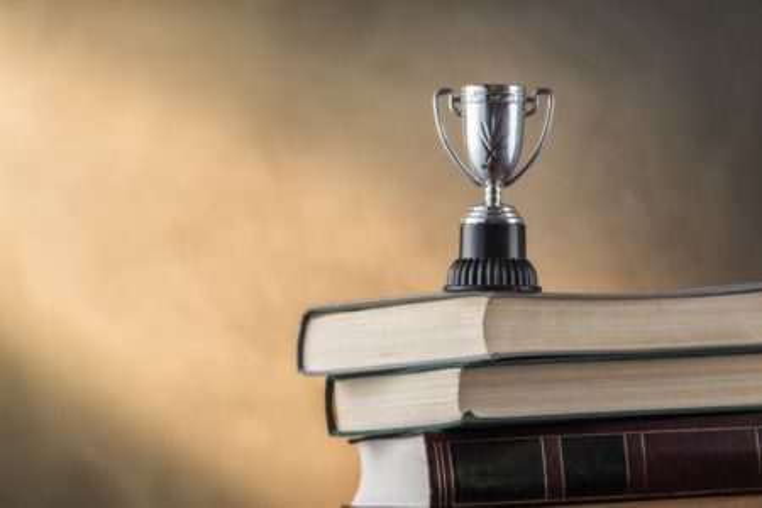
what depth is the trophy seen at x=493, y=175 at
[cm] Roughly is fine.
119
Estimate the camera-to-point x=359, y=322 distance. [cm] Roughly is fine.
106
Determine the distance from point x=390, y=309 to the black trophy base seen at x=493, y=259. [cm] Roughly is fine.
11
